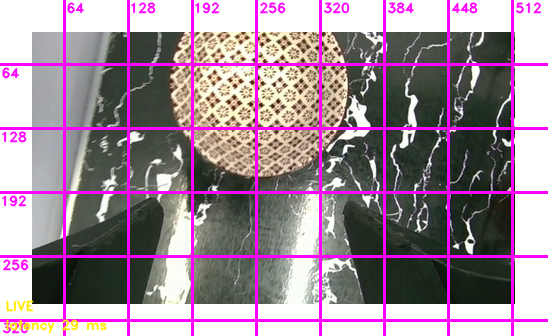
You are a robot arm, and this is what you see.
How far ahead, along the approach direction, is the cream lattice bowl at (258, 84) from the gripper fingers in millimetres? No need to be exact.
123
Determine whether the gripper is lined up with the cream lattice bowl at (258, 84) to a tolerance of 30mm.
Yes.
